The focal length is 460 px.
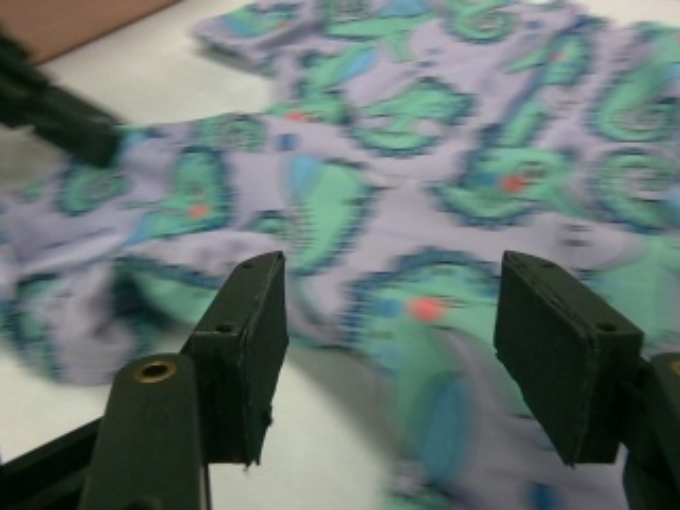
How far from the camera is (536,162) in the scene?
0.223 m

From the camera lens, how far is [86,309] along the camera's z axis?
0.601ft

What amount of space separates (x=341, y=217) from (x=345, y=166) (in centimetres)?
3.7

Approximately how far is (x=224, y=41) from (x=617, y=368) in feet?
1.119

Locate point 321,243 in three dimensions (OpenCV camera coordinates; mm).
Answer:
(-8, -5, 203)

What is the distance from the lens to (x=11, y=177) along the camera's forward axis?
0.263 m

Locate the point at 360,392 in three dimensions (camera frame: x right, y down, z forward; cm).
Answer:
(0.7, 4.8, 16.1)

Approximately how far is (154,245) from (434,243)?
12.0 centimetres

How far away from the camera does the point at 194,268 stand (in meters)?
0.190

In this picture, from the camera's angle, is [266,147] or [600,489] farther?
[266,147]

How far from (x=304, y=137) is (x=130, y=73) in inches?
6.20

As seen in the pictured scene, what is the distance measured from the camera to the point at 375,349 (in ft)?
0.542

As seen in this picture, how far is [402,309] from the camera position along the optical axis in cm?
17.2

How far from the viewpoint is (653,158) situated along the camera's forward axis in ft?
0.707

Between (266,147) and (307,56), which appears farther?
(307,56)

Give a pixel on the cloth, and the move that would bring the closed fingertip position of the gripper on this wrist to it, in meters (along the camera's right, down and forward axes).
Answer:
[434,128], offset (0.039, -0.075, 0.136)

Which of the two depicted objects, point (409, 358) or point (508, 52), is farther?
point (508, 52)

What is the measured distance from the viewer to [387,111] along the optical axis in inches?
10.34
